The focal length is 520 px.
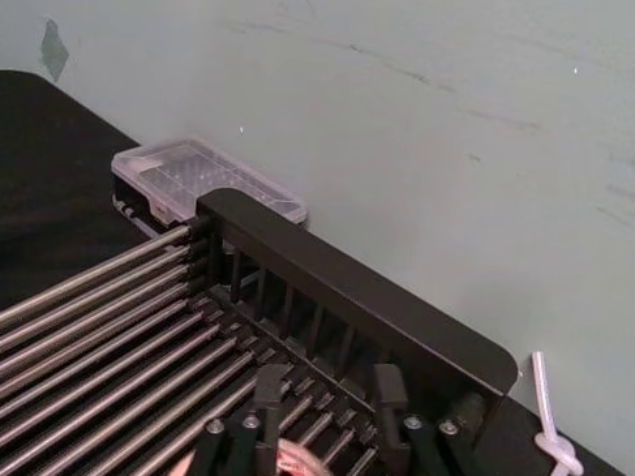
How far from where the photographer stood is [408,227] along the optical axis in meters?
0.368

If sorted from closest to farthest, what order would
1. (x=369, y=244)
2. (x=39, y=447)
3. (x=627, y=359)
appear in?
(x=39, y=447) → (x=627, y=359) → (x=369, y=244)

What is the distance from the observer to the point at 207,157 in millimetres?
461

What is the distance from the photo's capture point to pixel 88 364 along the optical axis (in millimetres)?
306

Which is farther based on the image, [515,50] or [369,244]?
[369,244]

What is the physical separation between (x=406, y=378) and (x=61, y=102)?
56.7 cm

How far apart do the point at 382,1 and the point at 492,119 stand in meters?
0.102

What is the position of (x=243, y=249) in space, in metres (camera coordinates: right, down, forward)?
(-0.047, 0.007, 0.322)

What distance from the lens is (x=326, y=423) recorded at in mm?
302

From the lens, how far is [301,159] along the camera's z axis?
16.37 inches

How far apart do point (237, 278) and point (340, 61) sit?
0.546 ft

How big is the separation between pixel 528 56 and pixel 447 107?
5.6cm

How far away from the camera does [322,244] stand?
0.311m

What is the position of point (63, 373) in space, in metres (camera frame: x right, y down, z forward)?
(-0.147, 0.078, 0.294)

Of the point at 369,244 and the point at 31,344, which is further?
the point at 369,244

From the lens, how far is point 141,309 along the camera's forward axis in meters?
0.328

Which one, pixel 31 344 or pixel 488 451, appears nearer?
pixel 31 344

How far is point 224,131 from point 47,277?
0.639 ft

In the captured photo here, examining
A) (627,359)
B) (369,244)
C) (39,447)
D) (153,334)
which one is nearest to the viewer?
(39,447)

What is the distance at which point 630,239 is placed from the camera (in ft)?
0.899

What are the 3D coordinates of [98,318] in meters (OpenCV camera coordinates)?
(-0.128, 0.047, 0.297)

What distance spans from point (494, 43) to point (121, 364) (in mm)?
287

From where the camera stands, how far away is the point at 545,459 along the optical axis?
31.5 centimetres
